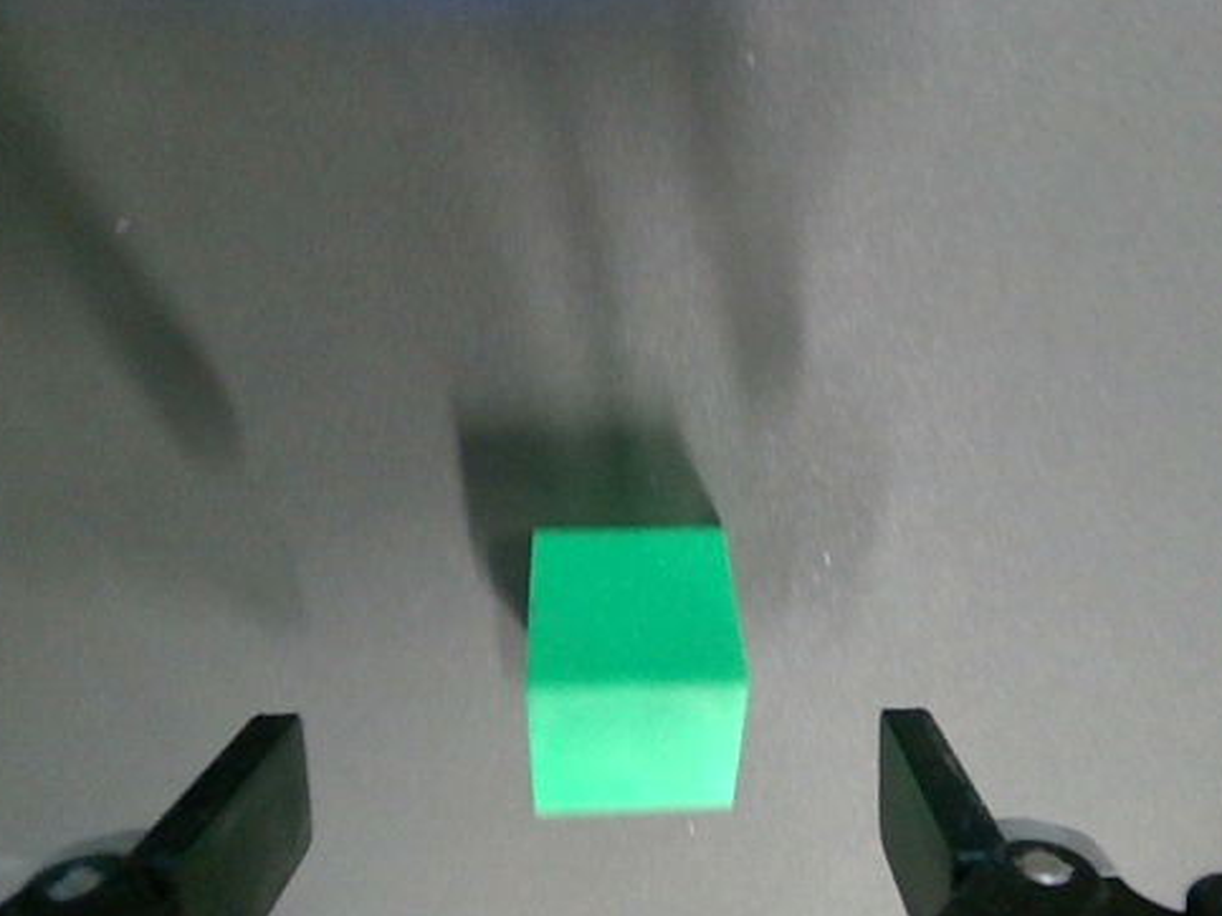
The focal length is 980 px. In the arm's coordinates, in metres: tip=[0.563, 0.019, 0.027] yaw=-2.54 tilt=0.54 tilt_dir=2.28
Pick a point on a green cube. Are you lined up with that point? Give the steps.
Green cube: pixel (636, 654)
Spot straight below the gripper: (596, 776)
Gap right in the image ≈ 0.008 m
Gap up in the image ≈ 0.024 m
Image right, in the arm's axes = (cos(yaw), sin(yaw)) = (cos(-2.54), sin(-2.54)) = (-0.824, -0.566)
Image up, in the arm's axes = (-sin(yaw), cos(yaw)) = (0.566, -0.824)
Move = gap right * image right + gap up * image up = 0.008 * (-0.824, -0.566) + 0.024 * (0.566, -0.824) = (0.007, -0.024) m
Target = tip + move = (0.563, 0.019) + (0.007, -0.024) = (0.570, -0.005) m
Distance to move = sqrt(0.007^2 + (-0.024)^2) = 0.025 m
Lined up (within 0.02 m)? 0.025 >= 0.02, so no
